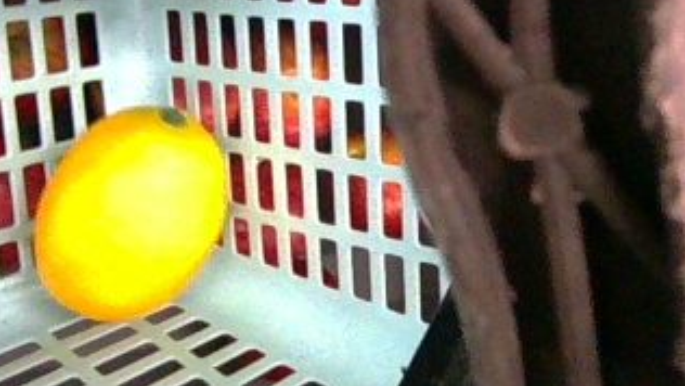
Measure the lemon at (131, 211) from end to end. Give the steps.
True size ≈ 8.0 cm
Opposite edges: (69, 306), (194, 118)
Size in the image = √((194 - 69)² + (306 - 118)²) = 226 px
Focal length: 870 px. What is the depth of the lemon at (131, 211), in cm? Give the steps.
Depth = focal length × true size / size in the image = 870 × 8.0 / 226 = 30.8 cm
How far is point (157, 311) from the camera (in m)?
0.337
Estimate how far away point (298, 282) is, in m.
0.337
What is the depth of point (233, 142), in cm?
33.8
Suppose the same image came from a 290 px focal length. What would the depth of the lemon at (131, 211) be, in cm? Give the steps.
Depth = focal length × true size / size in the image = 290 × 8.0 / 226 = 10.3 cm
